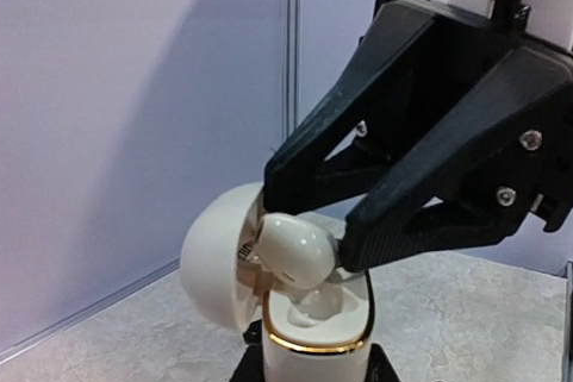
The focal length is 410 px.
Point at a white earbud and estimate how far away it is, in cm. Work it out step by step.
Pixel: (298, 249)
Edges: (257, 237), (333, 267)
Apparent size = sqrt((333 - 257)**2 + (267 - 237)**2) = 82 px
Physical size ~ 1.7 cm
Depth = focal length * physical size / apparent size = 410 * 1.7 / 82 = 8.5 cm
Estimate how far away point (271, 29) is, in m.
0.941
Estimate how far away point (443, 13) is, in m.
0.125
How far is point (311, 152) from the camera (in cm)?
9.9
